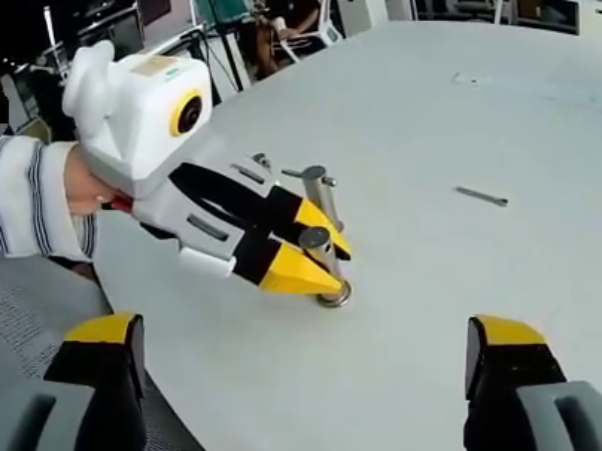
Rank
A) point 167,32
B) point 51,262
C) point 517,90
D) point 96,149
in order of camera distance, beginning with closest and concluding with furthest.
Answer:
point 96,149 → point 51,262 → point 517,90 → point 167,32

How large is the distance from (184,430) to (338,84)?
0.582 metres

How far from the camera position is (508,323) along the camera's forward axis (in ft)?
0.293

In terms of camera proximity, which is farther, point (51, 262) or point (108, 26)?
point (108, 26)

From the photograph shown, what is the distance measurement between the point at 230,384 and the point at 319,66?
2.284 feet

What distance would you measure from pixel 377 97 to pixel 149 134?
1.365 ft

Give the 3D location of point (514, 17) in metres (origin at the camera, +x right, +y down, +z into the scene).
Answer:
(3.341, -2.992, 3.171)

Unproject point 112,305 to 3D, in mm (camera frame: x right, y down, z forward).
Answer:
(-187, 88, 271)

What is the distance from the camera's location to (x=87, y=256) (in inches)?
7.91

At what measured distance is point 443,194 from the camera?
0.274 metres

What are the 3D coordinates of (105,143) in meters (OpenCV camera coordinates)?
(-0.102, -0.039, 0.137)

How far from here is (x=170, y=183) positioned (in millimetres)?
175

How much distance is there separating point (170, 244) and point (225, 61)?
2063mm

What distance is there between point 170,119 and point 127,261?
240mm

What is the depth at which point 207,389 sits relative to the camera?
194 millimetres

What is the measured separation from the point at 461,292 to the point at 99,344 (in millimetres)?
212

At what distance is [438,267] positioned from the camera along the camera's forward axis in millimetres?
221

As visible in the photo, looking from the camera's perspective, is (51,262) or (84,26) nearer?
(51,262)

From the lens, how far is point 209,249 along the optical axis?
16.8 centimetres

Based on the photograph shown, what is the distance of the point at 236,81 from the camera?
1.881 m

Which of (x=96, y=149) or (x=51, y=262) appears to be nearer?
(x=96, y=149)

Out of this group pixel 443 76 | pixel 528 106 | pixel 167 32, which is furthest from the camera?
pixel 167 32

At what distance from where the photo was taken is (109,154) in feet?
0.451
